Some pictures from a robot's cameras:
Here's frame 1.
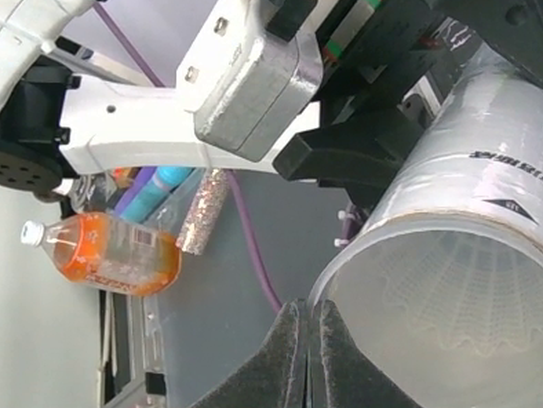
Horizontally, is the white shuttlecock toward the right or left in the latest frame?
right
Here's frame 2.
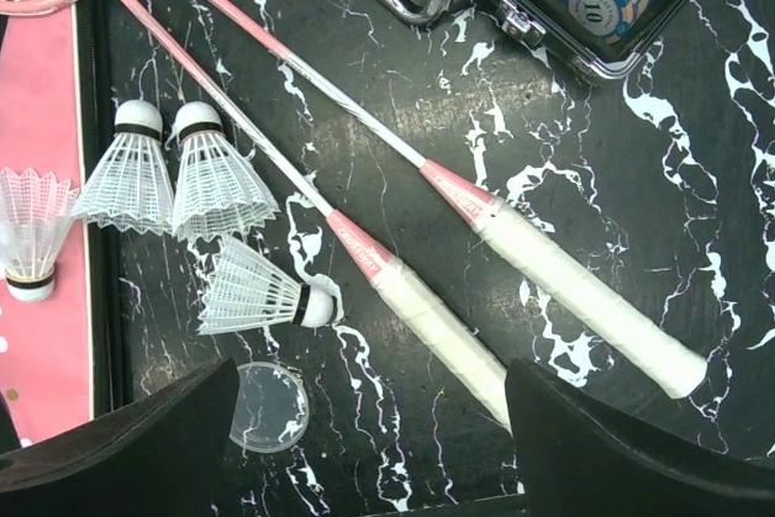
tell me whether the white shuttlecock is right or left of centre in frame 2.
left
